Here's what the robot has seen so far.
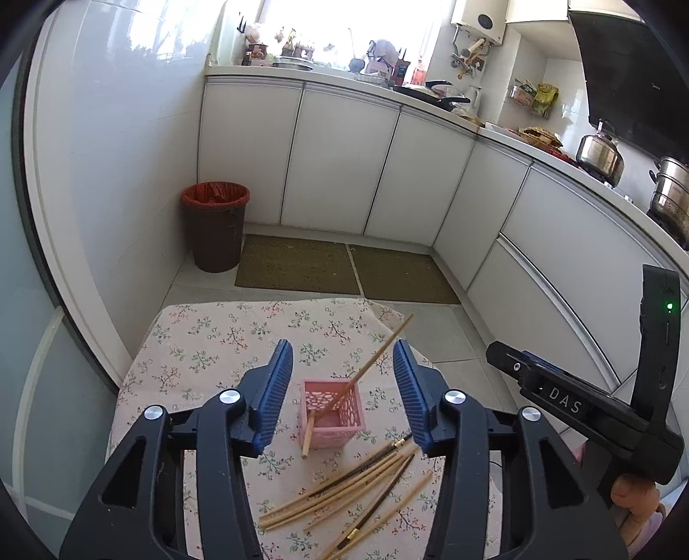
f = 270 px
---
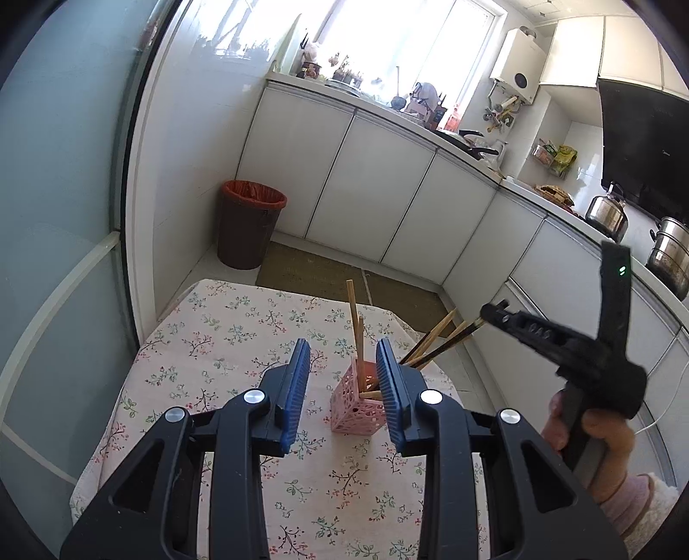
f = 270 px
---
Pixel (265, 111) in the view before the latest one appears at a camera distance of 34 inches.
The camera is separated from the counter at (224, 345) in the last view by 16 inches.
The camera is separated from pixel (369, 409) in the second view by 13 inches.
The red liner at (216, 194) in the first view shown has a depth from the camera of 38 inches.
